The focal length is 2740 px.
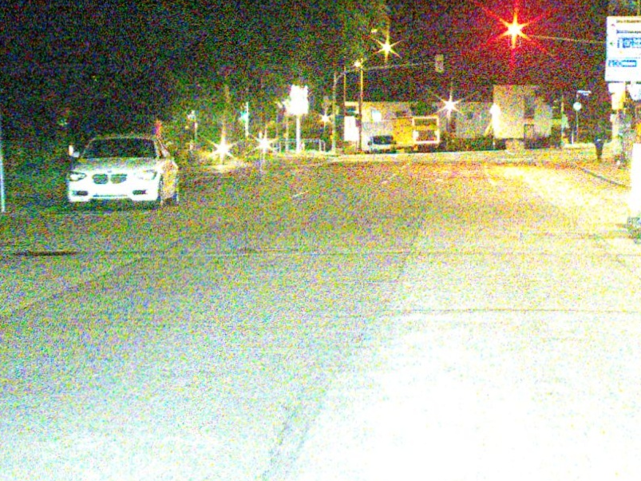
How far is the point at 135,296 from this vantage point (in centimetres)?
2361

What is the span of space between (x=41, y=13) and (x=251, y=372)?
41926mm

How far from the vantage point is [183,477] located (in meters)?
11.6

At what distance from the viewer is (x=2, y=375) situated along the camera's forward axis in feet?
53.4

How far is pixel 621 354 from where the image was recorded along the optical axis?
1765 centimetres

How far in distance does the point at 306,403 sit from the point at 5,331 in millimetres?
5734

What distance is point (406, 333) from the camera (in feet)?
63.4

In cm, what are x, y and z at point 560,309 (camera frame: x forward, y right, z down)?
(2159, 190, 54)

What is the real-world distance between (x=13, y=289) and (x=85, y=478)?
45.1 ft

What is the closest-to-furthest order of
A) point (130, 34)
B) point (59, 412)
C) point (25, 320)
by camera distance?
point (59, 412), point (25, 320), point (130, 34)

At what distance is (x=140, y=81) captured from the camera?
78.5 metres

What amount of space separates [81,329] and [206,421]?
247 inches

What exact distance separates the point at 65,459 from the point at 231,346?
595 cm

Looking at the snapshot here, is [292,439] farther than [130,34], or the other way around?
[130,34]

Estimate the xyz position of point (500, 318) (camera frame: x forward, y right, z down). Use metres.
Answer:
(20.30, 1.33, 0.57)

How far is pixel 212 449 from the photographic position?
487 inches

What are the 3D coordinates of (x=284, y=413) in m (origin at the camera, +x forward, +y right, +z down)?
(14.09, -0.18, 0.88)

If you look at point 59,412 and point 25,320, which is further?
point 25,320

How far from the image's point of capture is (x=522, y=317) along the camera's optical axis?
20727mm

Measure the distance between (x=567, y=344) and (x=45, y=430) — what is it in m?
6.03

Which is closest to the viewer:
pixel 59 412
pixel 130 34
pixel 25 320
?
pixel 59 412

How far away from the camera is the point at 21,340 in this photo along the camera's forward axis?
19146mm
